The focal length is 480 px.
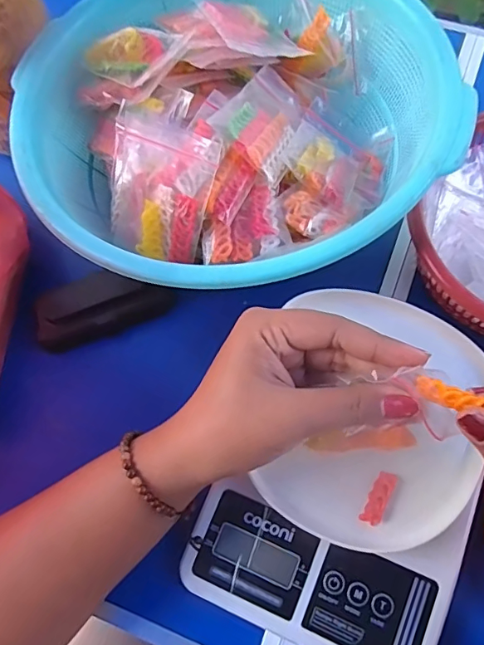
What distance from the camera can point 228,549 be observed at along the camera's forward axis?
0.30 m

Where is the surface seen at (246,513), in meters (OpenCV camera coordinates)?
(0.003, 0.123, 0.304)

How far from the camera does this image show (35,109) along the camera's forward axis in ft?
1.19

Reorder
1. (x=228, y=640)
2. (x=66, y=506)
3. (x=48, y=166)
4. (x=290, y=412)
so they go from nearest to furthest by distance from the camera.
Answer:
(x=290, y=412) → (x=66, y=506) → (x=228, y=640) → (x=48, y=166)

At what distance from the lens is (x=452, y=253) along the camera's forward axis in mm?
353

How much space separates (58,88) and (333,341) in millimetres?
299

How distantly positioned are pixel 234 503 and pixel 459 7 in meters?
1.10

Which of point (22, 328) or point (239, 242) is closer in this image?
point (239, 242)

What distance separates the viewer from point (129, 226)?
34.2 cm

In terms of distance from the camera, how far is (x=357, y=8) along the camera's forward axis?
0.39 meters

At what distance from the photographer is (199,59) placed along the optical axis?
35.6 centimetres

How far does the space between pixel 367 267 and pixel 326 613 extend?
0.821 ft

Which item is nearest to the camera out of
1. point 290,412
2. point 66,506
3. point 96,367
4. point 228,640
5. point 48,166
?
point 290,412

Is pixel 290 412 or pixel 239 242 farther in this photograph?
pixel 239 242

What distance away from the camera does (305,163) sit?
1.138ft

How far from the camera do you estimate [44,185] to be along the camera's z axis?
332mm

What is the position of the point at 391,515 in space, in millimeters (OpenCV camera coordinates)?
(90, 116, 280)

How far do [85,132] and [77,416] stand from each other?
0.23m

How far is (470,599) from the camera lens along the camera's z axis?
276 millimetres

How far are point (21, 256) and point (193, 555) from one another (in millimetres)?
264

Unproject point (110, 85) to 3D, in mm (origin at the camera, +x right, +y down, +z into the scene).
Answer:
(-99, -179, 377)

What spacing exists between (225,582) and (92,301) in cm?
22.4

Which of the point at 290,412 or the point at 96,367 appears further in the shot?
the point at 96,367
